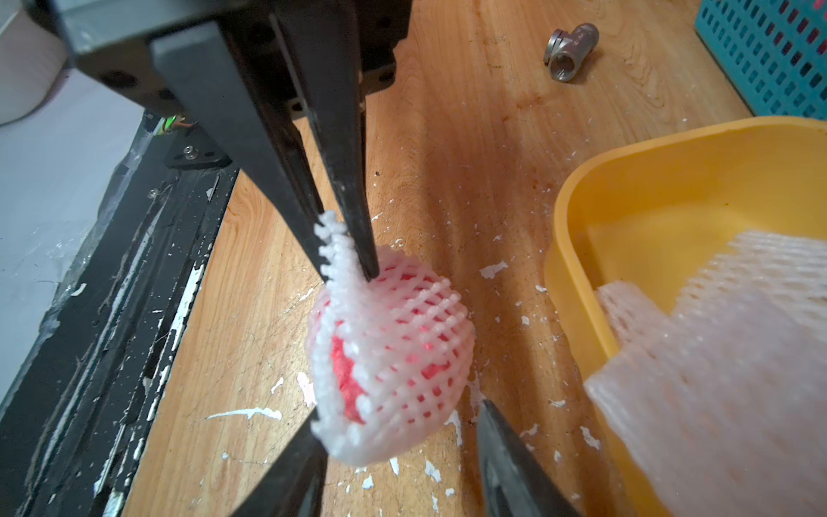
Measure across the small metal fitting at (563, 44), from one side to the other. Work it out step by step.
Actual span ≈ 3.9 cm
Opposite edges: (551, 36), (584, 59)
Span in the image = sqrt((584 - 551)^2 + (59 - 36)^2) = 40 px
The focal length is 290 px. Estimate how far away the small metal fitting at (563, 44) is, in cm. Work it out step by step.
Depth = focal length * actual span / span in the image = 290 * 3.9 / 40 = 28.3 cm
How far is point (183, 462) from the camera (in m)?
0.210
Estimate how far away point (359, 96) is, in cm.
9.0
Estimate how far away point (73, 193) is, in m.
0.336
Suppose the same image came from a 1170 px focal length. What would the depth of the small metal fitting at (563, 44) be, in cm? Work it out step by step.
Depth = focal length * actual span / span in the image = 1170 * 3.9 / 40 = 114.1 cm
